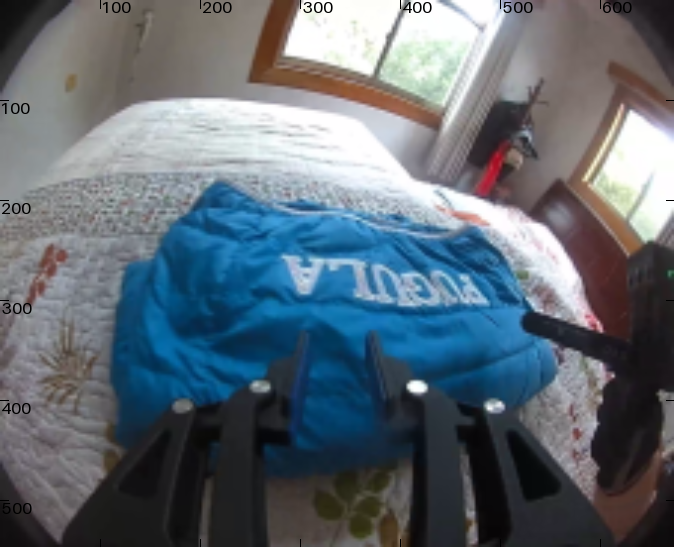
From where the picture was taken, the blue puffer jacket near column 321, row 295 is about 19.8 cm away.
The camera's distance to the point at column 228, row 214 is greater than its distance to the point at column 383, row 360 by 13.5 cm.
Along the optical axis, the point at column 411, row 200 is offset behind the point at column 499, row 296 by 24.9 cm.
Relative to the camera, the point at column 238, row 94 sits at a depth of 126.2 cm.
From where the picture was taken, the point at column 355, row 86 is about 141.9 cm away.
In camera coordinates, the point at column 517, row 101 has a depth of 145.5 cm.
